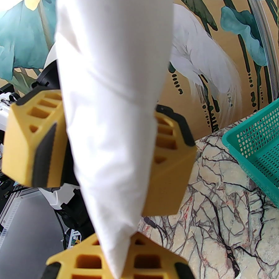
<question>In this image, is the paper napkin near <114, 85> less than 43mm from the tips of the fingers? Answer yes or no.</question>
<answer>No.</answer>
